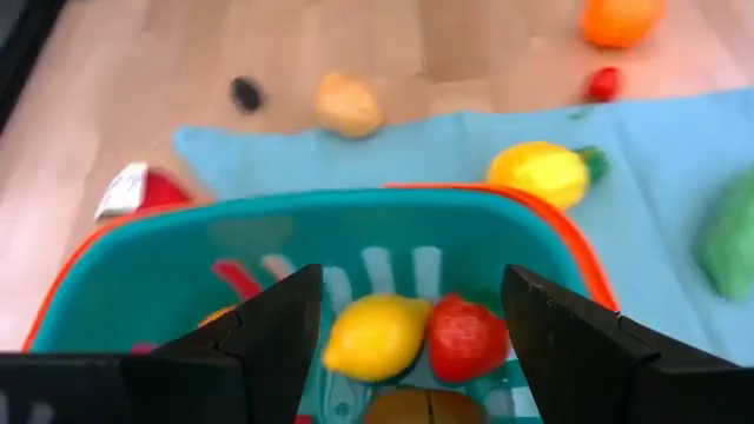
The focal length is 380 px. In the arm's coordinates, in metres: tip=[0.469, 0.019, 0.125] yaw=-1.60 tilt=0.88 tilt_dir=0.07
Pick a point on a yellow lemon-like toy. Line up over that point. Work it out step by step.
Yellow lemon-like toy: at (375, 336)
Spot straight below the gripper: (424, 351)
Error right in the image ~ -0.024 m
Error up in the image ~ 0.005 m
Image right, in the arm's axes = (cos(yaw), sin(yaw)) = (cos(-1.60), sin(-1.60)) = (-0.029, -1.000)
Image up, in the arm's axes = (-sin(yaw), cos(yaw)) = (1.000, -0.029)
Move = error right * image right + error up * image up = -0.024 * (-0.029, -1.000) + 0.005 * (1.000, -0.029) = (0.006, 0.024) m
New position = tip + move = (0.469, 0.019) + (0.006, 0.024) = (0.475, 0.043) m
Distance to move = sqrt(0.006**2 + 0.024**2) = 0.025 m
Lined up already (within 0.02 m)? 0.025 >= 0.02, so no
